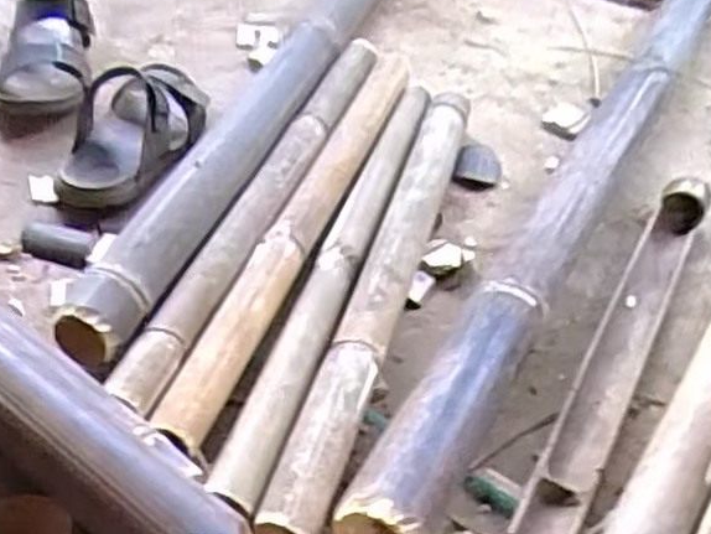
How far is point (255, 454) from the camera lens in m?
0.672

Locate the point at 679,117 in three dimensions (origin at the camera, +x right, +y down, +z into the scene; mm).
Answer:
(385, -180, 1238)

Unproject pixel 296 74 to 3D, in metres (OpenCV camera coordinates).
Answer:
(-0.069, -0.215, 1.054)

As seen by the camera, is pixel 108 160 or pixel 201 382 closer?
pixel 201 382

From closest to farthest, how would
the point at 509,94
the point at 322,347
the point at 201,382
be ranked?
the point at 201,382
the point at 322,347
the point at 509,94

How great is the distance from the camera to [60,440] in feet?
1.795

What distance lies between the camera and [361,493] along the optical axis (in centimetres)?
63.9

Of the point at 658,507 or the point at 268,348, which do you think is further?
the point at 268,348

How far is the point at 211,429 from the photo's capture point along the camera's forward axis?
0.686 metres

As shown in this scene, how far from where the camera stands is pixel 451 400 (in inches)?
28.21

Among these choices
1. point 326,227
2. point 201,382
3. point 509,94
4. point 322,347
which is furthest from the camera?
point 509,94

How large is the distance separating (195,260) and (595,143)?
0.457 meters

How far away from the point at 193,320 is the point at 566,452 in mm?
316

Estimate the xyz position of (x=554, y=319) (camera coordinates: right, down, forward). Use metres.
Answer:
(0.182, 0.051, 0.920)

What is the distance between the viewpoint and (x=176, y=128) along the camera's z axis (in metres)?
0.975

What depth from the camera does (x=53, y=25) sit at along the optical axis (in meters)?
1.026

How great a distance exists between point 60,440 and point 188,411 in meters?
0.145

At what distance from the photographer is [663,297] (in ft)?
3.099

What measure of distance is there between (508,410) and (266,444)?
231 mm

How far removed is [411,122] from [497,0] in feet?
1.298

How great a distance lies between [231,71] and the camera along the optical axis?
3.637 ft

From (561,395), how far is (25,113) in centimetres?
61.0
